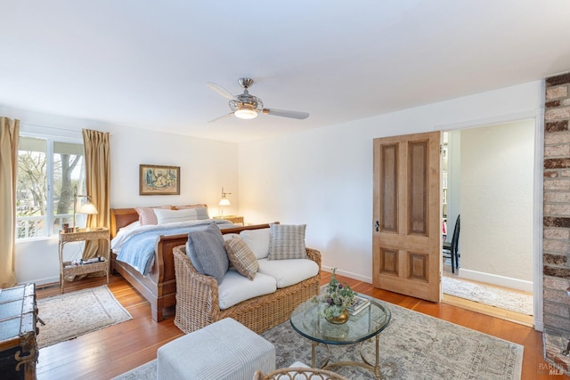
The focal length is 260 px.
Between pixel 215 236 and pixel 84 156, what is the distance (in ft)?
10.5

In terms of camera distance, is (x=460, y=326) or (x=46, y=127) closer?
(x=460, y=326)

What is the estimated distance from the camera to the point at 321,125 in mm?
4602

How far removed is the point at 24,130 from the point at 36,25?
2.91 meters

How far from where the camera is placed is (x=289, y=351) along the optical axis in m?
2.28

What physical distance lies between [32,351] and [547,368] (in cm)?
360

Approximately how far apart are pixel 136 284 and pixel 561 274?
4.77 metres

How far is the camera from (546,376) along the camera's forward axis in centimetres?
199

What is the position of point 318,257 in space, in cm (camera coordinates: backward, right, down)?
(-330, 43, 87)

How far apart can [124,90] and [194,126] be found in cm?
177

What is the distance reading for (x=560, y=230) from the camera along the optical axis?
2539 mm

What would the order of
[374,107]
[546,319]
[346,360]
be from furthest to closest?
[374,107] → [546,319] → [346,360]

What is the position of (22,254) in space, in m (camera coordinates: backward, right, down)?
(-3.76, -3.83, 0.95)

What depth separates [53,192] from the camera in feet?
13.4

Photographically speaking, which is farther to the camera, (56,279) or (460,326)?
(56,279)

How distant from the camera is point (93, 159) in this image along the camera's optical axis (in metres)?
4.26

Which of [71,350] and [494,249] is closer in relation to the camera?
[71,350]

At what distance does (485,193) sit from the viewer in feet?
13.4

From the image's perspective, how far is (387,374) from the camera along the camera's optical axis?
2006mm

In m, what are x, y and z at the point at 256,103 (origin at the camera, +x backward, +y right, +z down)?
(-2.52, -0.28, -0.84)

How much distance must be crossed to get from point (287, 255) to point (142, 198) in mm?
3256

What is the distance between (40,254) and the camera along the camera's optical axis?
3910mm

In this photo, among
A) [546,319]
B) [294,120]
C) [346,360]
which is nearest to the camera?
[346,360]
